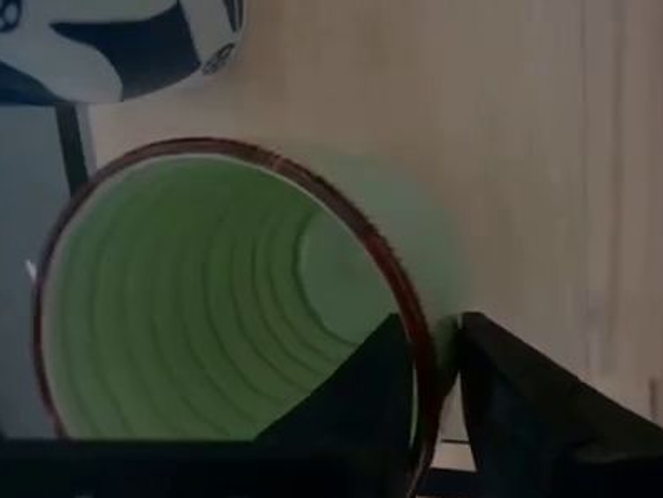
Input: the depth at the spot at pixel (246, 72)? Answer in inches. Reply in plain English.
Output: Relative to the camera, the spot at pixel (246, 72) sits at a depth of 8.1 inches.
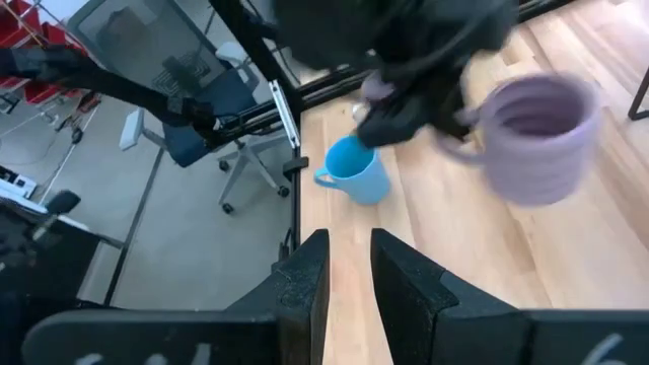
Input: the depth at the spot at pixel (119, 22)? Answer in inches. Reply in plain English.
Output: Relative to the camera, the spot at pixel (119, 22) sits at a depth of 60.3 inches.
